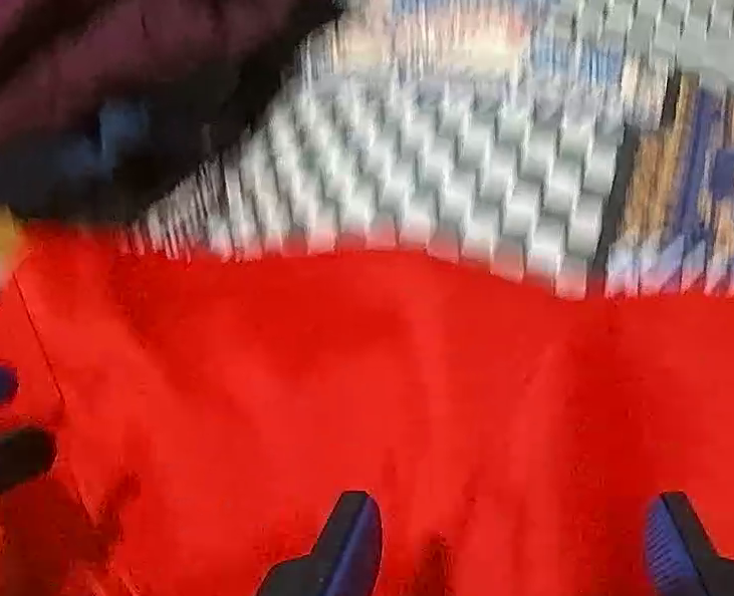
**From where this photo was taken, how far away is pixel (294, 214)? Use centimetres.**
30.1 centimetres

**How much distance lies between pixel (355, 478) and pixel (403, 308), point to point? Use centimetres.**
6.2 centimetres

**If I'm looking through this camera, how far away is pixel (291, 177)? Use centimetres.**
31.0 centimetres

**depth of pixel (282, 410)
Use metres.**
0.210 metres

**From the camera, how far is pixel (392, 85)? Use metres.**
0.308 metres

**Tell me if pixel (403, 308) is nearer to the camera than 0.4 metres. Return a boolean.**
True

